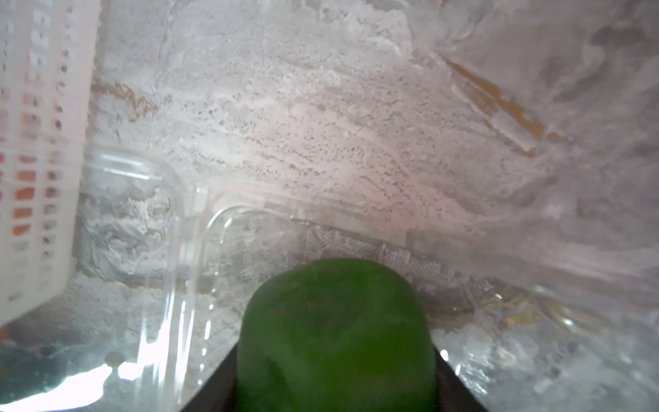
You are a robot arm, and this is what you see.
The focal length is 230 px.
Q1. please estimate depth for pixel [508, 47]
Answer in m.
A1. about 0.096 m

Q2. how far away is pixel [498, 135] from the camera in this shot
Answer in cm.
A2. about 9.8 cm

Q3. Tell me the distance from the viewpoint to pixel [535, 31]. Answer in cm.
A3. about 9.3 cm

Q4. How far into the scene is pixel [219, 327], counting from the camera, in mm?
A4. about 146 mm

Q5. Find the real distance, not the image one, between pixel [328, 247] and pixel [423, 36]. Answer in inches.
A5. about 4.1 in

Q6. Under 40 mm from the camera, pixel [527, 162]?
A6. no

